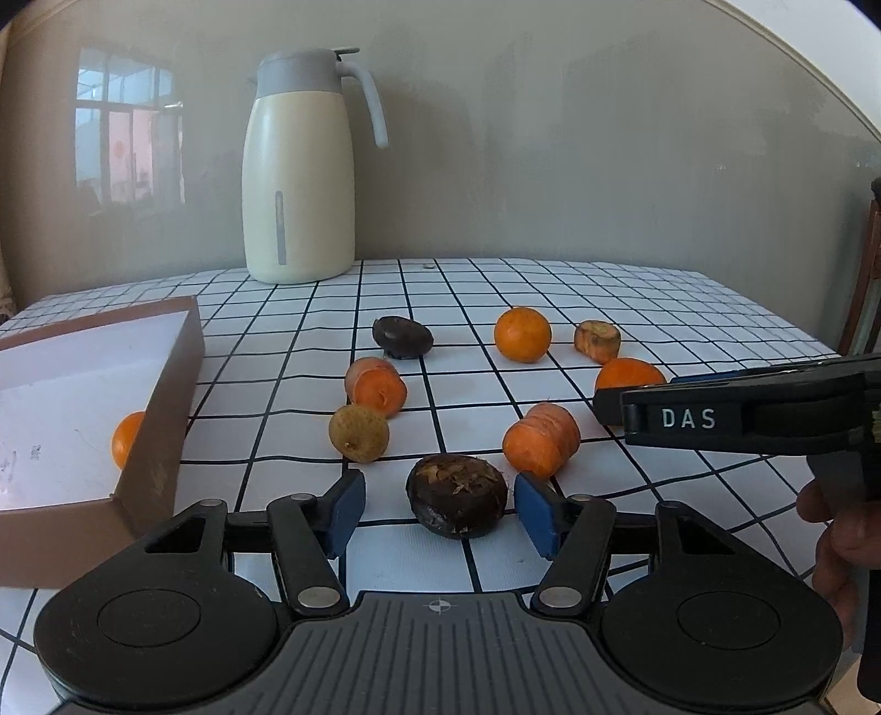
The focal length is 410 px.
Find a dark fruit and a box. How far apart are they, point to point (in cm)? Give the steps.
Dark fruit: pixel (457, 495), depth ≈ 14.1 cm
Box: pixel (164, 407), depth ≈ 16.2 cm
Gap in the image plane ≈ 13.8 cm
Depth gap = 16.2 - 14.1 = 2.1 cm
Distance = √(gap in the image plane² + depth gap²) = √(13.8² + 2.1²) = 14.0 cm
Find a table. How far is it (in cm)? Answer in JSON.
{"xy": [687, 307], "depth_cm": 42.6}
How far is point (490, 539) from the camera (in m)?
0.15
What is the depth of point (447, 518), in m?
0.14
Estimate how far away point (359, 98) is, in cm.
42.4
